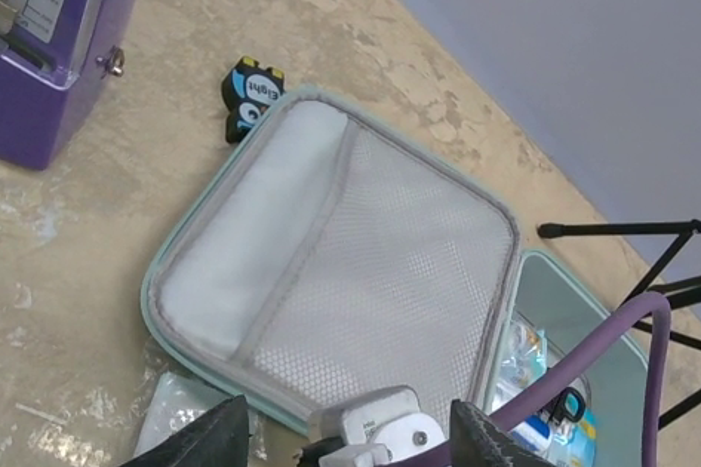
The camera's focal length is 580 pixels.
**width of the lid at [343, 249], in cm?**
About 22.4 cm.

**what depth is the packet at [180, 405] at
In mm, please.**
Maybe 349 mm.

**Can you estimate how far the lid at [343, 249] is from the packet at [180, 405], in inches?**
About 5.7 in apart.

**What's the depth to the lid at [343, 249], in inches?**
Maybe 15.6 in.

